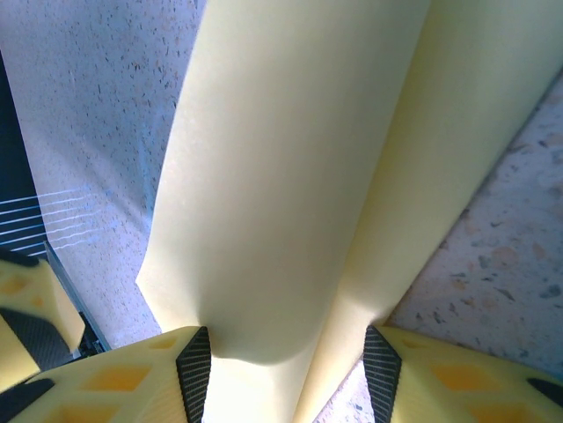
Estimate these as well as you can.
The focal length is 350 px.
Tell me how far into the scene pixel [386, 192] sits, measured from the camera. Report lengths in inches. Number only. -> 3.1
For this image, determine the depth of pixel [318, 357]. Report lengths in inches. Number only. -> 4.4
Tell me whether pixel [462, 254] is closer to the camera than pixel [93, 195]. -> Yes.
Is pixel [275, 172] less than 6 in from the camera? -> Yes.
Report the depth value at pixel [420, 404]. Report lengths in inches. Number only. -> 2.3
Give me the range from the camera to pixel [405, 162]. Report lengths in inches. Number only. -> 2.9
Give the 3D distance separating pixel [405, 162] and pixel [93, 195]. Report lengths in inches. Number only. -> 11.0
